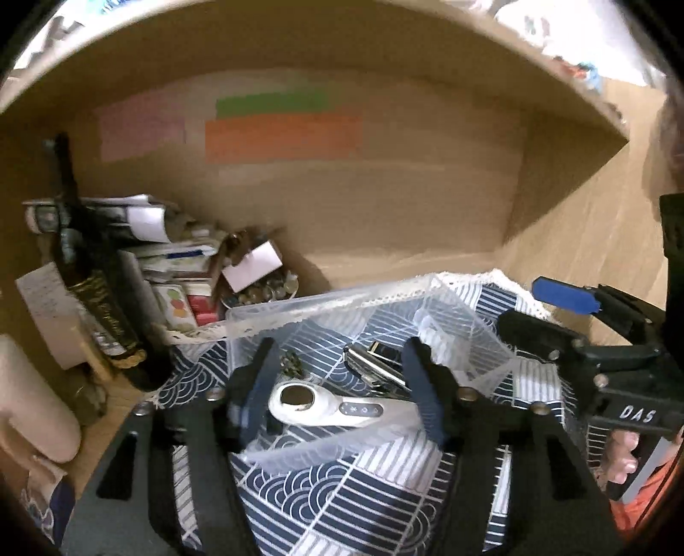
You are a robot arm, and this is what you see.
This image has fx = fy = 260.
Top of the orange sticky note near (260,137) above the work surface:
9 in
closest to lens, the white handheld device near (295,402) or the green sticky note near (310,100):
the white handheld device
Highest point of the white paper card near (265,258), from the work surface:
4 in
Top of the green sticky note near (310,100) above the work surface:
11 in
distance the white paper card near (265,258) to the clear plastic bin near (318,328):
4 in
